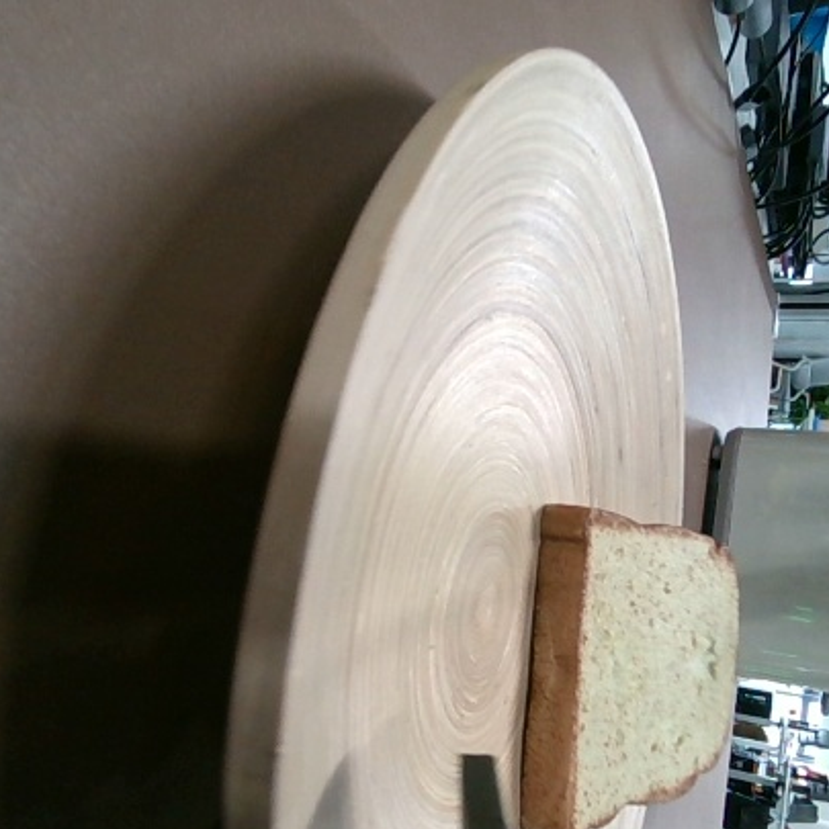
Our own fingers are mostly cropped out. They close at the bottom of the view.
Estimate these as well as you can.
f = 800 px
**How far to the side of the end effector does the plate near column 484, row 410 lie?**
2.6 centimetres right

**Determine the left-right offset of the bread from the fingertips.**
9.9 centimetres right

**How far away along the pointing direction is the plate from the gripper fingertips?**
~6.3 centimetres

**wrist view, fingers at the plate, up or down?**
up

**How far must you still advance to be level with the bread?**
~14.2 centimetres

